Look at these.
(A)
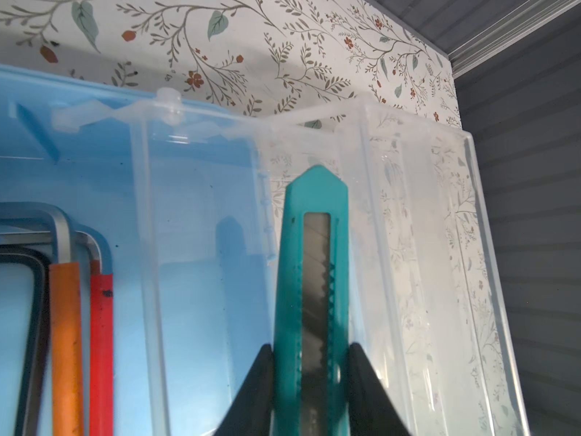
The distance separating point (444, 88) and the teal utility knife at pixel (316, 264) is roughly 53 centimetres.
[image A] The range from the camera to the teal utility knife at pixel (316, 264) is 8 centimetres.
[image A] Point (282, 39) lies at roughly 26 centimetres from the camera.
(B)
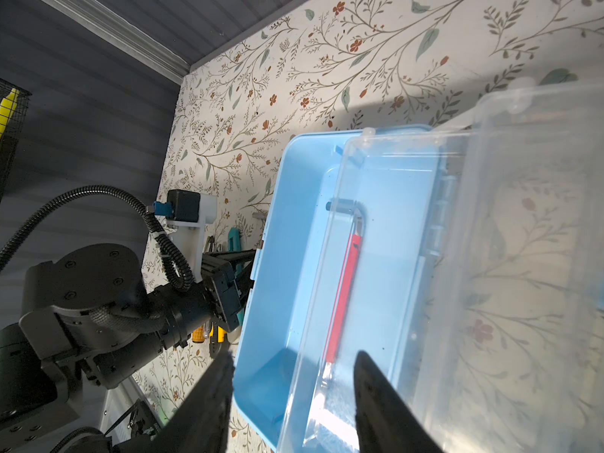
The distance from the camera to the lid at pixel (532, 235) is 19 centimetres.
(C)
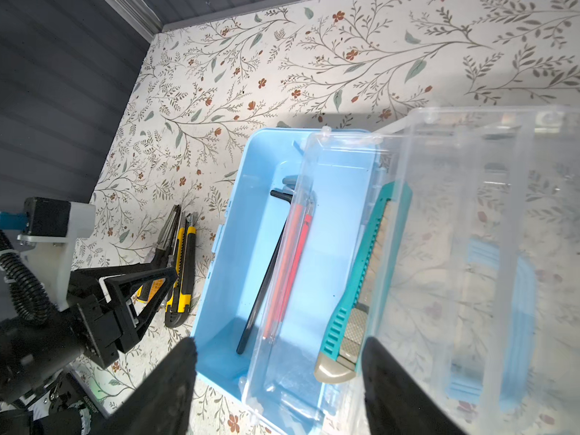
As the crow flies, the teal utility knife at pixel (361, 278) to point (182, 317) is 28 centimetres.
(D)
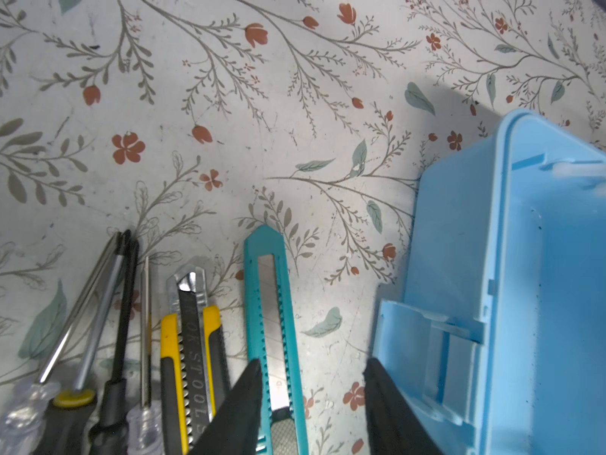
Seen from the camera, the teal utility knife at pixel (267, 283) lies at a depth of 16 centimetres.
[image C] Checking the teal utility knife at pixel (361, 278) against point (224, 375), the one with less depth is the teal utility knife at pixel (361, 278).
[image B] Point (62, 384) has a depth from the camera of 19 centimetres.
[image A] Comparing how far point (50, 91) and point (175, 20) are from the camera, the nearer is point (50, 91).
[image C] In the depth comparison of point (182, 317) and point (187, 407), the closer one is point (187, 407).
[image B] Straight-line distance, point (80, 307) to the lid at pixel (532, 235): 32 centimetres.
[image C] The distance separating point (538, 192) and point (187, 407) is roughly 31 centimetres.
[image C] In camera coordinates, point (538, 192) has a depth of 23 centimetres.
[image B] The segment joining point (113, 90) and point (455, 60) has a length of 72 centimetres.
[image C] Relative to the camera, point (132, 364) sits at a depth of 39 centimetres.
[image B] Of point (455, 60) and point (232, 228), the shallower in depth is point (455, 60).
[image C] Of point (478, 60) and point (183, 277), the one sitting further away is point (183, 277).
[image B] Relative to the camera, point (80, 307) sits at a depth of 17 centimetres.
